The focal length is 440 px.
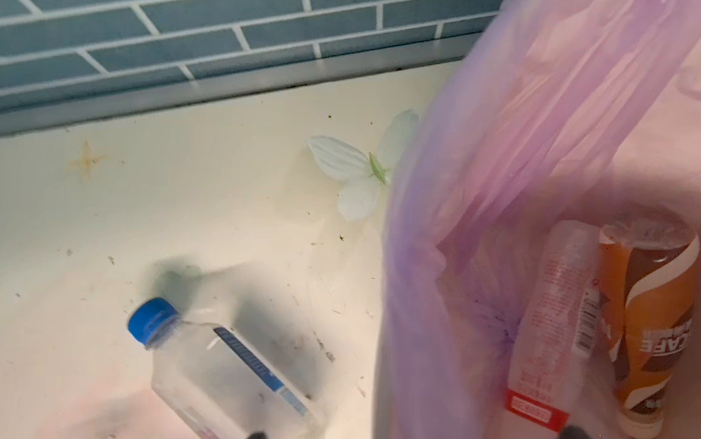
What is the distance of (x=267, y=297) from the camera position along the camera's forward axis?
0.386m

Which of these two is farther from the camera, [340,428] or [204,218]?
[204,218]

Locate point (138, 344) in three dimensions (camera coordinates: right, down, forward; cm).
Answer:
(-16.7, 9.3, 38.5)

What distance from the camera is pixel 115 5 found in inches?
13.84

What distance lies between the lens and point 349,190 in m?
0.401

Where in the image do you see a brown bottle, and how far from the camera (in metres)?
[644,320], 0.271 metres

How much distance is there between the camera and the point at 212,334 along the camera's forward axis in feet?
1.257

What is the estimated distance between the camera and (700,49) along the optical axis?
15.4 centimetres

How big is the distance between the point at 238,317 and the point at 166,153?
6.07 inches

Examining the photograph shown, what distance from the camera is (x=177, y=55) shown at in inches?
16.48

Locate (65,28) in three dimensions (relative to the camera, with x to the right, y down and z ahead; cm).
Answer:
(-21.6, -13.9, 36.7)

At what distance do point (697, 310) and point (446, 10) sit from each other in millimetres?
315

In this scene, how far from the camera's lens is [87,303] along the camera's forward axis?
0.395m

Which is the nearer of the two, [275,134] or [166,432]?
[166,432]

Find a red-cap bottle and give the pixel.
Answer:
(551, 335)

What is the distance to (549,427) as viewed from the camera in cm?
30.5

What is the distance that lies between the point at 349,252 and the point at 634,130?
24.2 cm

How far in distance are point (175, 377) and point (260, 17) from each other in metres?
0.286

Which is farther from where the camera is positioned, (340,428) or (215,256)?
(215,256)
